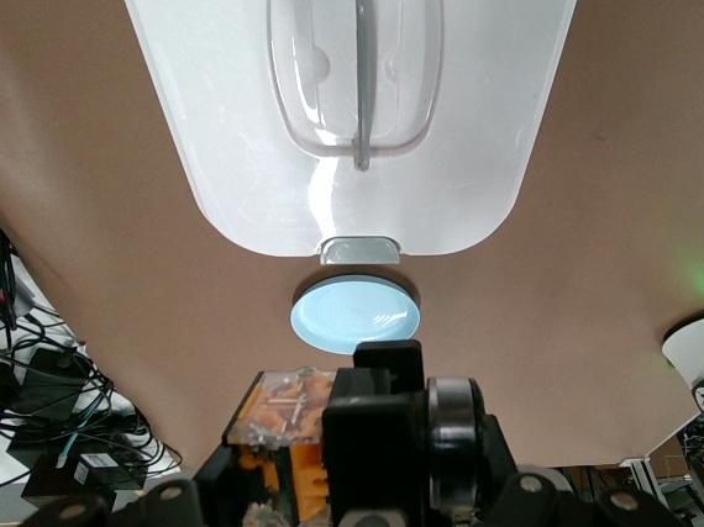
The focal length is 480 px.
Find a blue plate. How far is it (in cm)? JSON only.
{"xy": [350, 310], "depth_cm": 69.3}
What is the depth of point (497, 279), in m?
0.665
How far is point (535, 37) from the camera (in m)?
0.268
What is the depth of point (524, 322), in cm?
74.8
